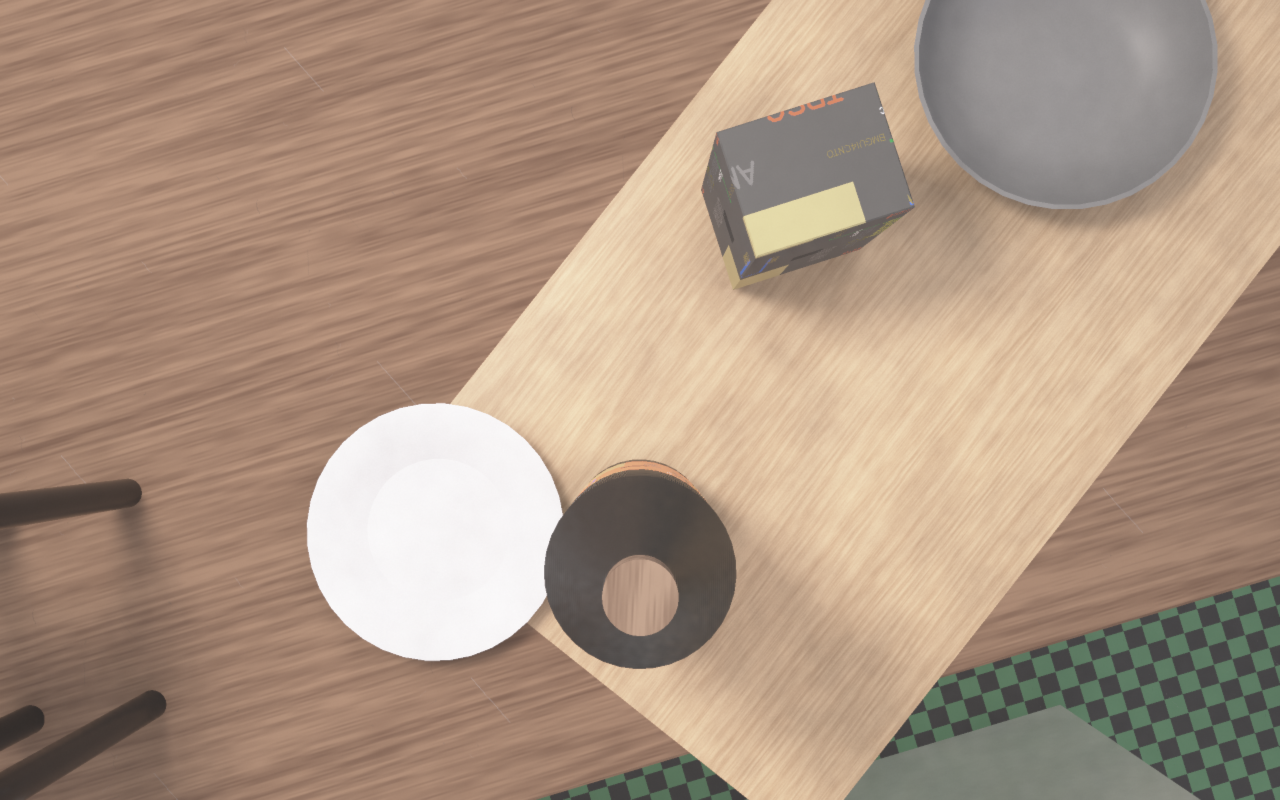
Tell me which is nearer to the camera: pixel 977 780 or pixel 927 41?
pixel 927 41

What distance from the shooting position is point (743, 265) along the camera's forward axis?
0.696 metres

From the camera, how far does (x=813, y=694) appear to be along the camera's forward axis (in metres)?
0.787

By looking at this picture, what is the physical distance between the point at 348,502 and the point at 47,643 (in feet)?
0.713

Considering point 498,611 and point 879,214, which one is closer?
point 879,214

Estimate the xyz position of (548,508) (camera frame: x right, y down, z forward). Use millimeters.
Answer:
(-58, 69, 774)

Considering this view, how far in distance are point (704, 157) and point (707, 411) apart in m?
0.165

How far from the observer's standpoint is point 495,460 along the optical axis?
779 millimetres

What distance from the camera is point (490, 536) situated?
2.573 feet

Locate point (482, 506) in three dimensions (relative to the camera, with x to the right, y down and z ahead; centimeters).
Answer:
(-10.1, 6.9, 78.5)

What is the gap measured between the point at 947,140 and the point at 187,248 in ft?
1.610

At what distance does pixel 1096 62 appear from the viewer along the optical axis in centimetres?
78.9

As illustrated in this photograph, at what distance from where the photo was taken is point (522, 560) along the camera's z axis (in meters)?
0.778

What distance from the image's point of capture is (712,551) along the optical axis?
537mm

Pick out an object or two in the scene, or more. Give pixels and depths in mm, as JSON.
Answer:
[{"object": "box", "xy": [804, 185], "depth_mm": 631}, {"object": "bottle", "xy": [640, 567], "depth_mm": 478}]

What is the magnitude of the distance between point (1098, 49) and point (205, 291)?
0.600 m

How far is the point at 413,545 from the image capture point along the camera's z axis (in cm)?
78.4

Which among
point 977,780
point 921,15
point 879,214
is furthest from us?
point 977,780
